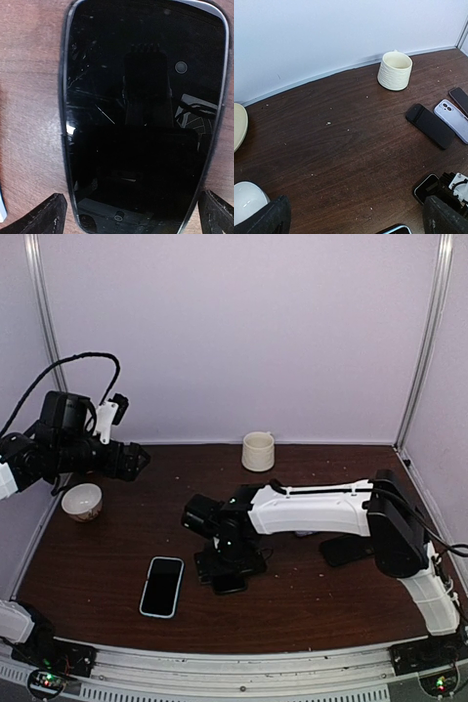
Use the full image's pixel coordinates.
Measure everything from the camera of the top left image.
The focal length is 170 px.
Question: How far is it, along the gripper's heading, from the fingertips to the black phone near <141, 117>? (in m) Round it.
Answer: 0.01m

